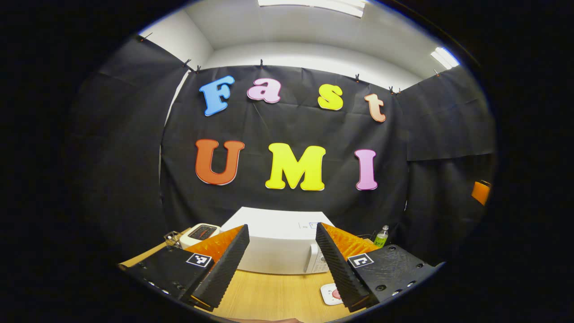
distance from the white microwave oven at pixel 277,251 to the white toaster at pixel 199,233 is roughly 12.4 inches
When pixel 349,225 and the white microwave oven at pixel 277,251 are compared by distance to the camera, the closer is the white microwave oven at pixel 277,251.
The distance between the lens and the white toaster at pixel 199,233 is 16.6 inches.
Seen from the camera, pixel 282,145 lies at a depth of 32.3 inches.
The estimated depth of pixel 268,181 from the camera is 30.9 inches.
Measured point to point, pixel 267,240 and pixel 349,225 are 25.2 inches apart.
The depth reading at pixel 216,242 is 3.8 inches.
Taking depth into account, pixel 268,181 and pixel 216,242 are 27.2 inches apart.
